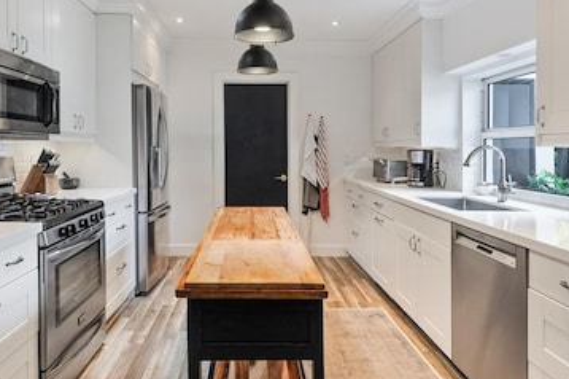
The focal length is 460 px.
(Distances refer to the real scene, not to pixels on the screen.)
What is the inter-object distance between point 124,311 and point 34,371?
1514 millimetres

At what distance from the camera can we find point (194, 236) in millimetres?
5344

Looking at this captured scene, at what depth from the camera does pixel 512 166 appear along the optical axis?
142 inches

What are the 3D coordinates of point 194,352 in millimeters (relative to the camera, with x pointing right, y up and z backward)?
(-310, -545, -1603)

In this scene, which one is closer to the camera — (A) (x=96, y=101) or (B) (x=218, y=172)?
(A) (x=96, y=101)

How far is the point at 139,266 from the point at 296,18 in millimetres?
2704

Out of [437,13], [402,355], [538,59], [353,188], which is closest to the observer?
[538,59]

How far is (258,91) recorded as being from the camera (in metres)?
5.35

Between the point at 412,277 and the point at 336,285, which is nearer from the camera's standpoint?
the point at 412,277

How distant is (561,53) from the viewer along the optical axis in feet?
7.19

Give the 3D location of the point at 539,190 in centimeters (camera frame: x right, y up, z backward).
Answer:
(171, 1, -325)

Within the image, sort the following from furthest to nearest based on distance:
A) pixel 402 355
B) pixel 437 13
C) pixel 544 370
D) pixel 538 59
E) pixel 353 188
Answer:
pixel 353 188
pixel 437 13
pixel 402 355
pixel 538 59
pixel 544 370

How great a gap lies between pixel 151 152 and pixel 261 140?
1.73 meters

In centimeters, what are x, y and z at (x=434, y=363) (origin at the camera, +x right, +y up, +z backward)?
(90, -104, -299)

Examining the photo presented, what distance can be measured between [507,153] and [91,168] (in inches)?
131

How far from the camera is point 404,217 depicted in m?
3.57

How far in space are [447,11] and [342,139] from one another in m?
1.99

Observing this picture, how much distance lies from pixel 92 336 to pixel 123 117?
1697mm

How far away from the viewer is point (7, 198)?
8.91 feet

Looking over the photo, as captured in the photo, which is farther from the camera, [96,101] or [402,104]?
[402,104]

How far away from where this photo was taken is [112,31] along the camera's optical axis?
359 centimetres

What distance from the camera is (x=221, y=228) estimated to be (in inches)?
99.4

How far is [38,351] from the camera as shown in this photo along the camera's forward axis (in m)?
2.19
